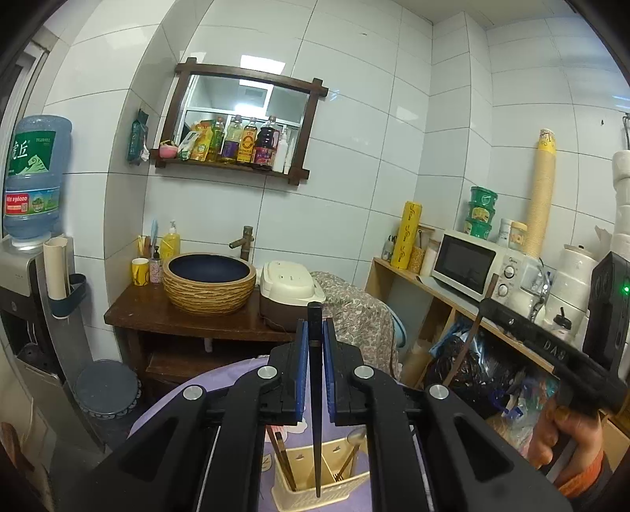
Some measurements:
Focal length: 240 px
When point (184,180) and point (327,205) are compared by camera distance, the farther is point (327,205).
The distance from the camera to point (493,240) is 40.0 in.
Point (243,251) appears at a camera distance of 42.8 in.
